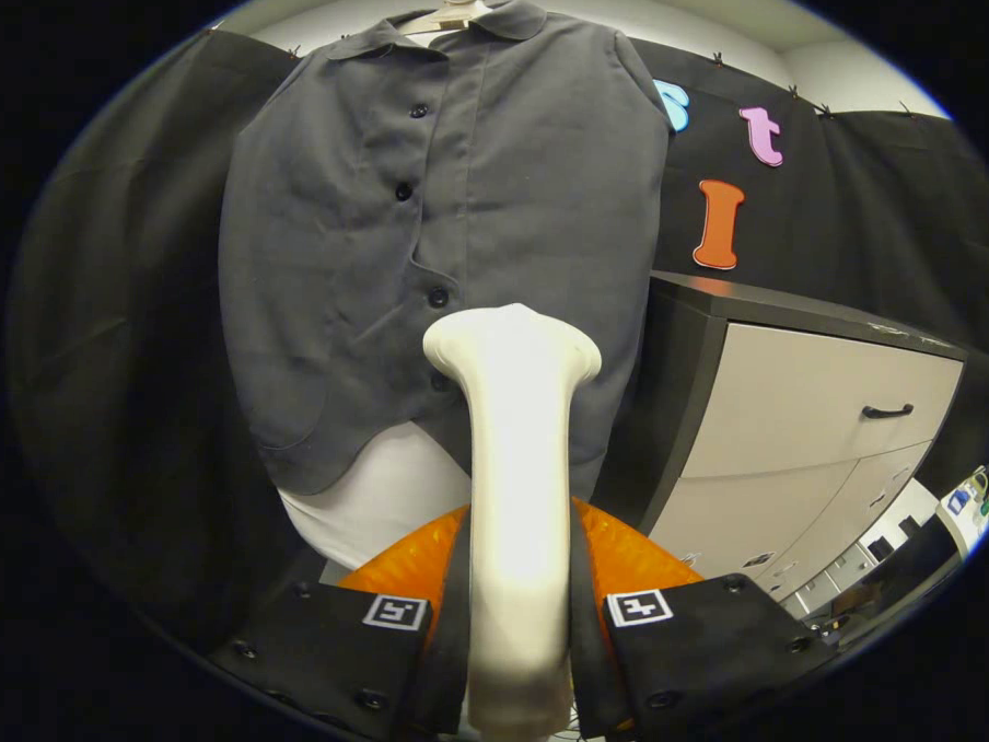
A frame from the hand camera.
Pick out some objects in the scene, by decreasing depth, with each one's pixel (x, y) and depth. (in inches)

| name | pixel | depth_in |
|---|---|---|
| orange letter | [714, 251] | 37.6 |
| dark gray button shirt | [392, 185] | 10.5 |

